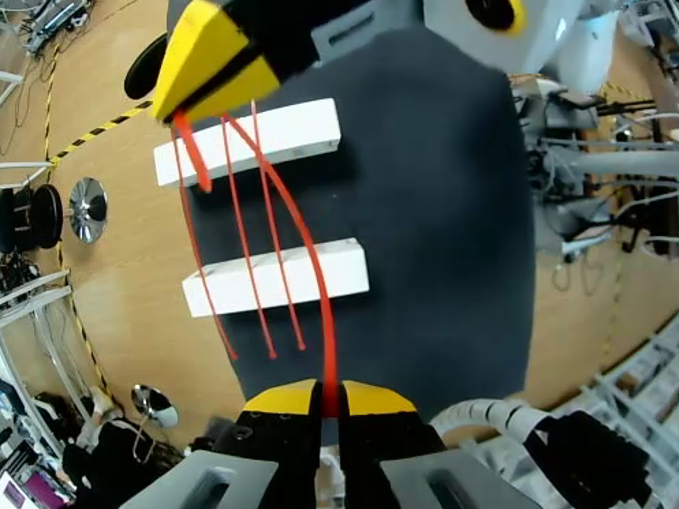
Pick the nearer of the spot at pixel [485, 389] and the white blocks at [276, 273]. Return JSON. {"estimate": "white blocks at [276, 273]"}
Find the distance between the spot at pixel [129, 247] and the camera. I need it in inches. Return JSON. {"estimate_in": 49.0}
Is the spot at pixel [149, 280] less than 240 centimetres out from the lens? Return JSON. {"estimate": true}
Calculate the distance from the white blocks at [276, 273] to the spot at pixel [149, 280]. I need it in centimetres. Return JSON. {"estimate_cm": 126.9}
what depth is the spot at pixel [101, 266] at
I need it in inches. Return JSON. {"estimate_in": 49.4}
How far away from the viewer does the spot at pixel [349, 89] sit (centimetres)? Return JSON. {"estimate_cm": 45.9}
